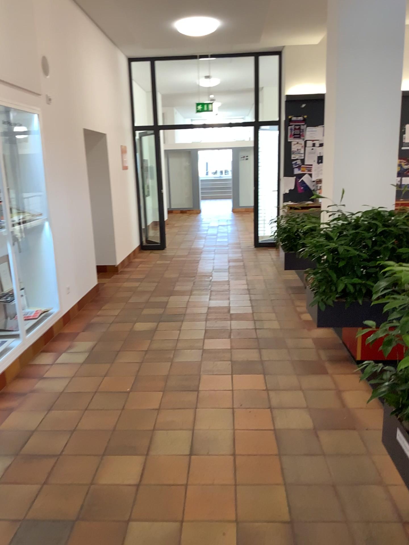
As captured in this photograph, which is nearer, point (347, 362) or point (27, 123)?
point (347, 362)

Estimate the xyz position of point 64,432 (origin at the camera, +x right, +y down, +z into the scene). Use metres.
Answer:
(-0.87, 1.04, 2.83)

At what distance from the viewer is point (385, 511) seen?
83.7 inches

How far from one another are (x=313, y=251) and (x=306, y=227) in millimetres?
351

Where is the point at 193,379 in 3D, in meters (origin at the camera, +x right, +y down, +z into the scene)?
(-0.08, 0.87, 3.49)

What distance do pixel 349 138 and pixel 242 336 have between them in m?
2.10

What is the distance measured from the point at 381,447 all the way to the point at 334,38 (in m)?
3.43

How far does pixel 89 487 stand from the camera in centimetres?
235

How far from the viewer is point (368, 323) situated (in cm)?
256

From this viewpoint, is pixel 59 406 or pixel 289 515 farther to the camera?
pixel 59 406

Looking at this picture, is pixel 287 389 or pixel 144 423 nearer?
pixel 144 423

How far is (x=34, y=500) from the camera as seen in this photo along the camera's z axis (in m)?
2.26

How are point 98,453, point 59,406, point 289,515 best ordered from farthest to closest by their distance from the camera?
point 59,406 → point 98,453 → point 289,515

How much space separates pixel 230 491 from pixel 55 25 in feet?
15.1

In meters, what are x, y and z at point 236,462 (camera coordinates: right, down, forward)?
(0.18, 1.08, 2.51)

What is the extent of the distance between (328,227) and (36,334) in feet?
9.01

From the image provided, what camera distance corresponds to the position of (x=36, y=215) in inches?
173

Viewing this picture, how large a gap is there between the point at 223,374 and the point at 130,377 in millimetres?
737

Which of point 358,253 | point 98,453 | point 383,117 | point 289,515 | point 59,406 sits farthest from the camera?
point 383,117

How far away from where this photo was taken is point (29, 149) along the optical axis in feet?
14.2

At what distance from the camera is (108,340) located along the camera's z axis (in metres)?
4.30

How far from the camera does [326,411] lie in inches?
117

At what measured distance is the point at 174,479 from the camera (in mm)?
2391
